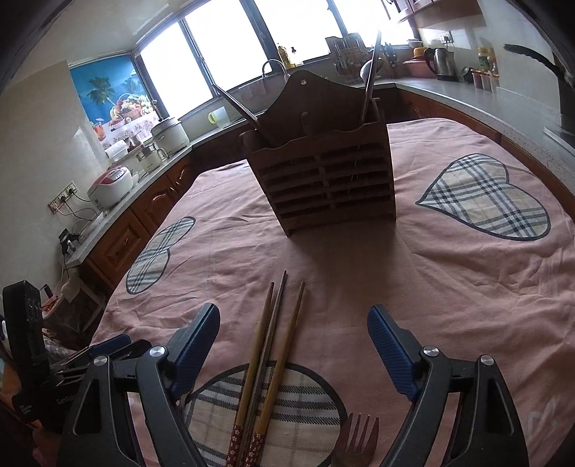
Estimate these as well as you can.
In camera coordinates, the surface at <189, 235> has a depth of 38.5 centimeters.
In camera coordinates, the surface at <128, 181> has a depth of 104.9 centimeters.
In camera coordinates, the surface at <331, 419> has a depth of 11.8 centimeters.
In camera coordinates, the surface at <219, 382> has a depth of 16.4 centimeters.
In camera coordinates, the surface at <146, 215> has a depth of 102.4 centimeters.
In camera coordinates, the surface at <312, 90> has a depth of 20.7 centimeters.
